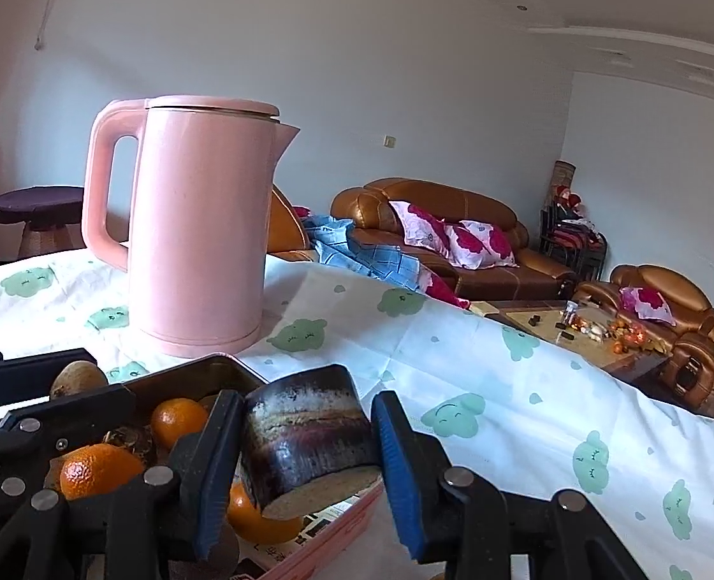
Is the cut purple chunk at column 310, row 438 out past 0.6 feet from the camera? True or false?
=> false
Tell me the distance from the viewpoint to the spot at column 498, row 73.
=> approx. 10.4 feet
What's the range from the camera to the spot at column 539, row 275?
=> approx. 10.0 feet
What's the distance to the spot at column 505, row 145 from the camera position?
=> approx. 11.5 feet
Which of the two, the spot at column 453, row 435 or the spot at column 587, row 142, is further from the camera?
=> the spot at column 587, row 142
Tell me the distance from the camera to the spot at column 514, row 508.
=> approx. 0.2 feet
i need the depth for the spot at column 565, row 218
=> approx. 12.2 feet
